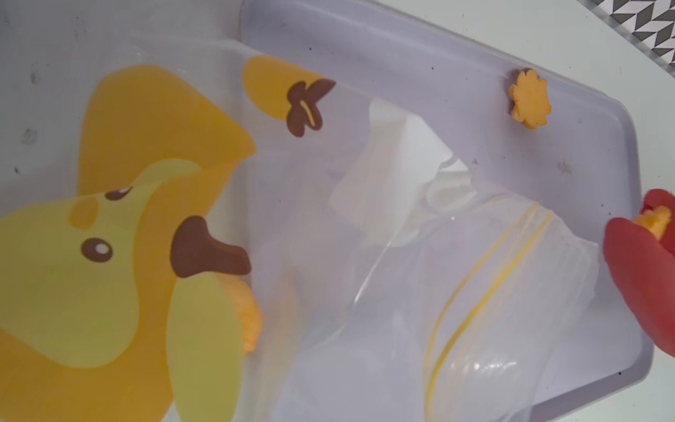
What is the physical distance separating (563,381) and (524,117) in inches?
8.59

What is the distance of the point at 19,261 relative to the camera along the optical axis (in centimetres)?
16.2

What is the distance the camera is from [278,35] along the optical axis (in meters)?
0.222

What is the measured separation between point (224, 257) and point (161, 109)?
71 millimetres

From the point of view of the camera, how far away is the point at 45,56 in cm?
18.1

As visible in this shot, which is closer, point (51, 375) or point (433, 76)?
point (51, 375)

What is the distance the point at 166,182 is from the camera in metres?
0.185

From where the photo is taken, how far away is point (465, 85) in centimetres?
27.8

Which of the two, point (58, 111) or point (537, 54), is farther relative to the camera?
point (537, 54)

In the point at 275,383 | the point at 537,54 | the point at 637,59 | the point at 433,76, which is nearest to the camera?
the point at 275,383

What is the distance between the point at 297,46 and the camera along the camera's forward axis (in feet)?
0.741

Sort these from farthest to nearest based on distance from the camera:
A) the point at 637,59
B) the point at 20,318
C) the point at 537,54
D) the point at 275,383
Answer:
the point at 637,59 → the point at 537,54 → the point at 275,383 → the point at 20,318

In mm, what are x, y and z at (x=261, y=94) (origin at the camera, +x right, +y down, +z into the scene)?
(-38, -58, 210)

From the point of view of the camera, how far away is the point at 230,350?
18.2 cm

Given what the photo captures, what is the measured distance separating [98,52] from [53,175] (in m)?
0.055

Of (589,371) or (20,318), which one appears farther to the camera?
(589,371)

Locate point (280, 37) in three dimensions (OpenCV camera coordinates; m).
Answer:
(-0.030, -0.091, 0.222)

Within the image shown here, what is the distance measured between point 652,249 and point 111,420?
27.6 centimetres

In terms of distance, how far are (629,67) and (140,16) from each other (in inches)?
19.28

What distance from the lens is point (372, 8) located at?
246 mm

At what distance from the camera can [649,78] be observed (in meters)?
0.406

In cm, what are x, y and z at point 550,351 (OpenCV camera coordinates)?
(17.9, 11.1, 26.6)

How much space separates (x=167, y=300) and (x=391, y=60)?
0.193m
